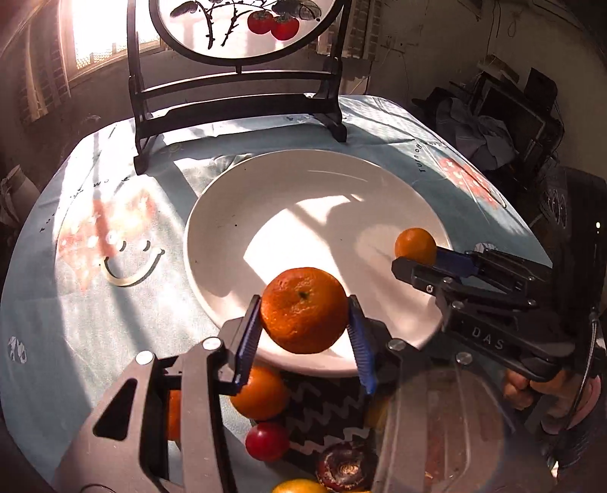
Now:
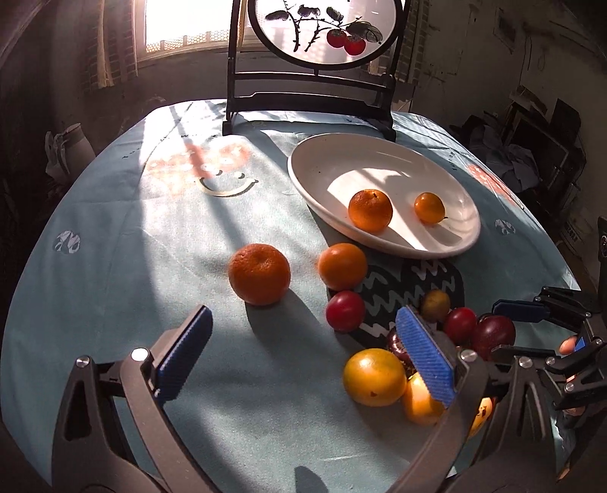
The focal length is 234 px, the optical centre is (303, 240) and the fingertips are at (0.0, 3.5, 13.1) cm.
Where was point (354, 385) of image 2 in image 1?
out of view
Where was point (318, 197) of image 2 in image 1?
[229, 274]
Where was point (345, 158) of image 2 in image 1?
[273, 192]
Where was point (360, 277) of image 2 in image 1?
[281, 406]
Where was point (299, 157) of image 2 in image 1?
[203, 215]
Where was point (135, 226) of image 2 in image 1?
[59, 334]
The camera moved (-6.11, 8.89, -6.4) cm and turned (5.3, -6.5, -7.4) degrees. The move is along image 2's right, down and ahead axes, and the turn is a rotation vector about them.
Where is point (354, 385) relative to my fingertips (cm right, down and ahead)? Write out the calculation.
Match in image 1: out of view, so can't triangulate
Estimated depth ≈ 11.4 cm
Right of the camera ≈ 2.9 cm
Down from the camera ≈ 8.4 cm
From the fingertips = (right, down, depth) - fingertips = (2.9, 8.4, 11.4) - (0.0, 3.5, 13.1) = (2.9, 4.9, -1.7) cm
Would closing now pinch that exact spot? no
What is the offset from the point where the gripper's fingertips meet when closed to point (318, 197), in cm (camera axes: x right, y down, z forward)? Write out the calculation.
Match in image 1: (229, 274)
Lens distortion: small
Corrected for the turn = (229, 274) rotated by (-5.3, 6.5, 7.4) degrees = (251, 287)
Shift in y = 287 - 197 = 90 px
Pixels from centre = 287 - 240 = 47 px
Depth = (focal length * move down - pixels from centre * move ahead) / shift = (234 * 8.89 - 47 * (-6.4)) / 90 = (2080.26 - (-300.8)) / 90 = 2381.06 / 90 = 26.5 cm
Right of the camera = (x - centre x) * depth / focal length = (318 - 303) * 26.5 / 234 = 1.7 cm
Down from the camera = (y - centre y) * depth / focal length = (197 - 240) * 26.5 / 234 = -4.9 cm
From the fingertips = (right, down, depth) - fingertips = (1.7, -4.9, 26.5) - (0.0, 3.5, 13.1) = (1.7, -8.4, 13.4) cm
Would closing now pinch that exact spot? no
